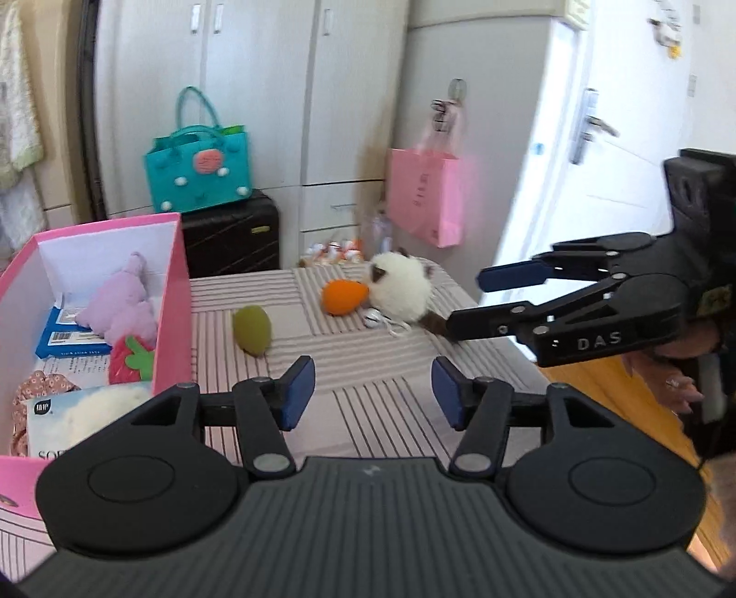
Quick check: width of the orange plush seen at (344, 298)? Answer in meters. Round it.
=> Around 0.05 m, I'd say.
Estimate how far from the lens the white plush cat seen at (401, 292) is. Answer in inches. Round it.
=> I'd say 14 in.
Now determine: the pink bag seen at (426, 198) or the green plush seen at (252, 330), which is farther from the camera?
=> The pink bag is more distant.
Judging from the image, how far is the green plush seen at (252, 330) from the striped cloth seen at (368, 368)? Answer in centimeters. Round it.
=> Just about 12 cm.
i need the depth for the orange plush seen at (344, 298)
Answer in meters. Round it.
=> Its depth is about 0.37 m.
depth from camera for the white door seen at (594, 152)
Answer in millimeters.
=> Approximately 747 mm.
